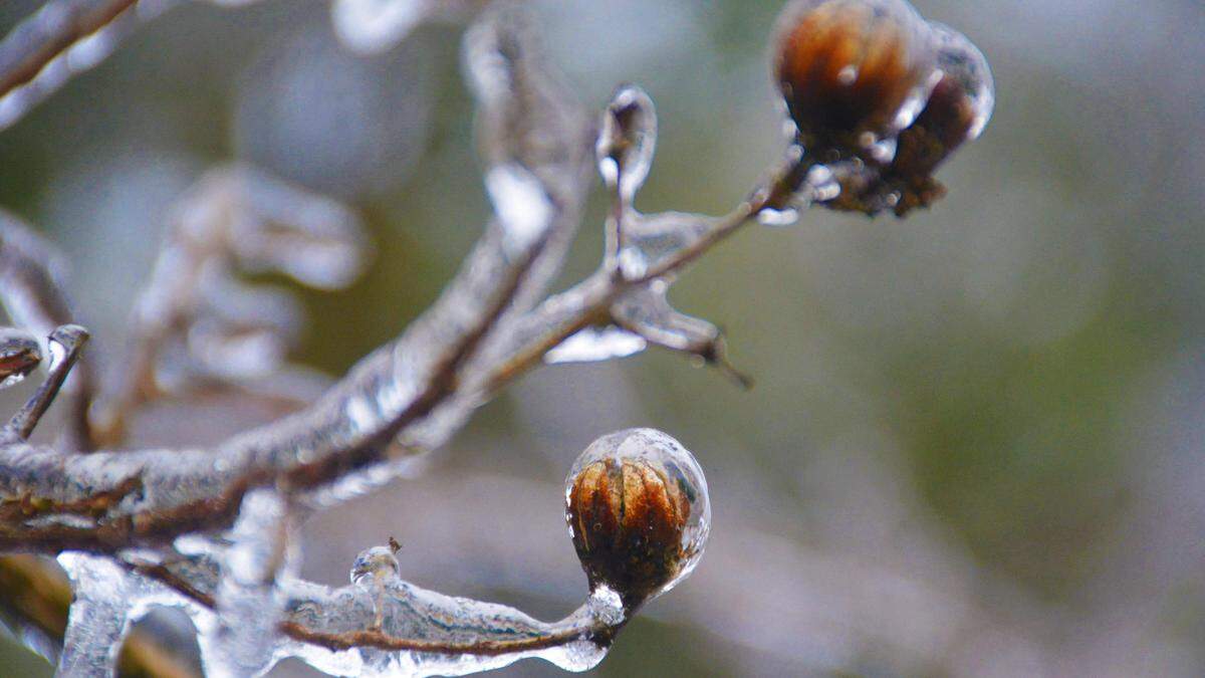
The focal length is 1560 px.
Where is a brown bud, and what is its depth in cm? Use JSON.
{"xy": [637, 513], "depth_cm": 10.5}
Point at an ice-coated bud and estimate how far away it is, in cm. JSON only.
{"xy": [941, 120], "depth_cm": 11.5}
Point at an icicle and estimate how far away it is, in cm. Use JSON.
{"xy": [248, 589], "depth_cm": 9.7}
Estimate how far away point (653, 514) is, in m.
0.10
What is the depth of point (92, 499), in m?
0.10
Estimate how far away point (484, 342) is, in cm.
11.5
